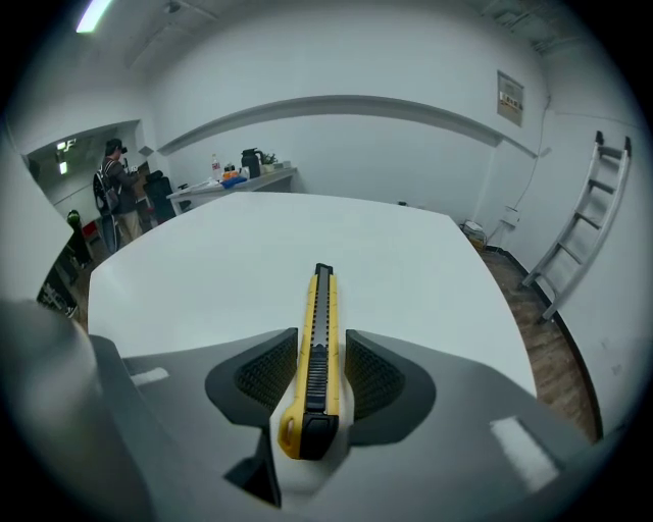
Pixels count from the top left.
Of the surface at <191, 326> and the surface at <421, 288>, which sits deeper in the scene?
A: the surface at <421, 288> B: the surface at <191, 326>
A: the surface at <421, 288>
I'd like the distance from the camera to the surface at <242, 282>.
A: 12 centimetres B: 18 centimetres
B: 18 centimetres
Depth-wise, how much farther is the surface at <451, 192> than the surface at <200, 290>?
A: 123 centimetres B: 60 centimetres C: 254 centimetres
A: 123 centimetres
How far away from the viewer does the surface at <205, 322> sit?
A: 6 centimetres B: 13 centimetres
B: 13 centimetres
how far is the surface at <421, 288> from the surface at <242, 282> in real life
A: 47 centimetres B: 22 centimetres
B: 22 centimetres
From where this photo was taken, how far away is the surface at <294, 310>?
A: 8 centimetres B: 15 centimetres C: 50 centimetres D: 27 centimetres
B: 15 centimetres
